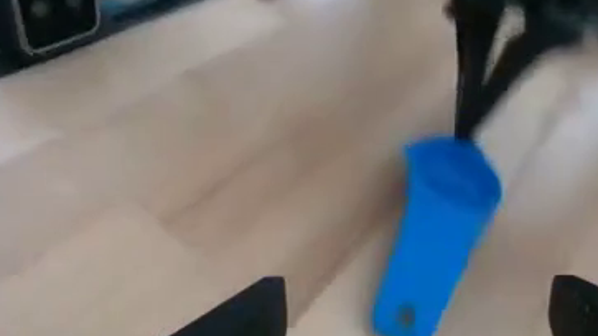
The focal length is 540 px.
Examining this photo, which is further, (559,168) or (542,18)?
(559,168)

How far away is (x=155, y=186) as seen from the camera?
0.249 m

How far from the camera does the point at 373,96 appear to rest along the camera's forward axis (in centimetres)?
33.4

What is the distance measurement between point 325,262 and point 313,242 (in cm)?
1.2

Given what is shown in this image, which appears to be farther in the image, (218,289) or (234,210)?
(234,210)

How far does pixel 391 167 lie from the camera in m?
0.295

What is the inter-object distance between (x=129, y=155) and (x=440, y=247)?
151 millimetres

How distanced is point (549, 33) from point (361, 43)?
0.137 meters

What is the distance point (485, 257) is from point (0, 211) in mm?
220

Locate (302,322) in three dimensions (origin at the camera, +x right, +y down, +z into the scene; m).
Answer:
(0.002, 0.064, 0.220)

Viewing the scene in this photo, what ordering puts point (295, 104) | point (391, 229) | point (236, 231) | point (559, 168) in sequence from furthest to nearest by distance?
point (559, 168), point (295, 104), point (391, 229), point (236, 231)

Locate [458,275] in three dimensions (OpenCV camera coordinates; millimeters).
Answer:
(76, 51, 244)

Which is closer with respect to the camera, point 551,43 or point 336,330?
point 336,330

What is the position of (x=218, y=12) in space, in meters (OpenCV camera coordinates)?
(-0.049, -0.096, 0.350)

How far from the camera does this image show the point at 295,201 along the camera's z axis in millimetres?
262

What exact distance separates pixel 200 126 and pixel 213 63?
52 millimetres

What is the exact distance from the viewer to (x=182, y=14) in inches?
13.30

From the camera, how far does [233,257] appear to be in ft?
0.766

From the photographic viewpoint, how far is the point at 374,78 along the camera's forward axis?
1.138ft

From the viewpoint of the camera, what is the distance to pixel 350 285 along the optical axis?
9.34 inches

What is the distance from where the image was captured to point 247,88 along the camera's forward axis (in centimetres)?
30.9

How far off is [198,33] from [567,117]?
265 mm

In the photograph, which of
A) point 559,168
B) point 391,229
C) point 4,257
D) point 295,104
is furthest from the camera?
point 559,168
